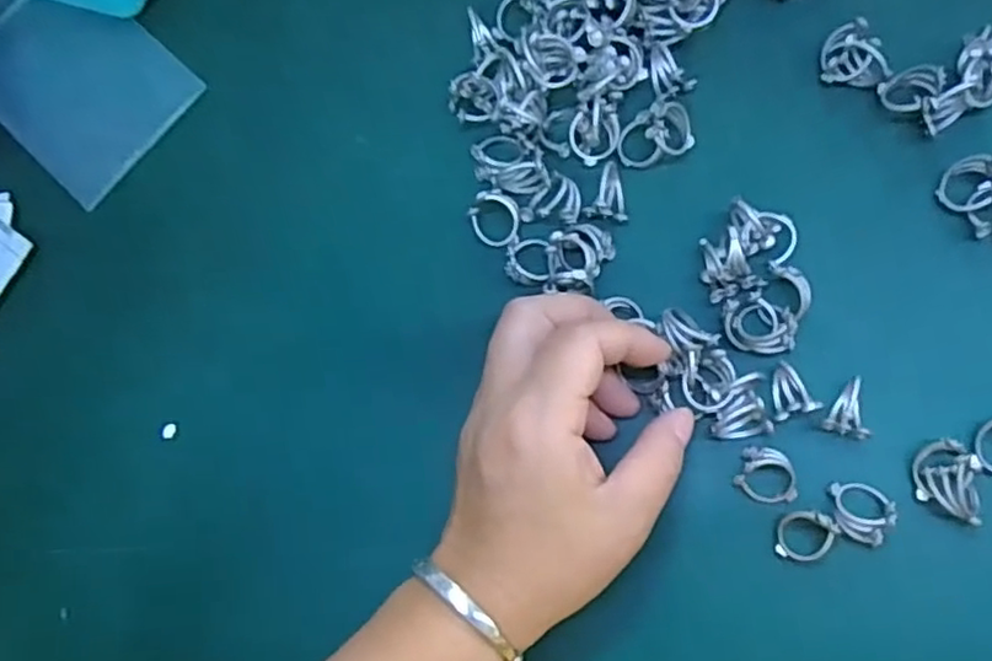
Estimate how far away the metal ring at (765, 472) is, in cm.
29.5
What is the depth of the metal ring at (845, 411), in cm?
29.7
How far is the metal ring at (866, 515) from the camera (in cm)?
29.0
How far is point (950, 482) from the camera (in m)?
0.283
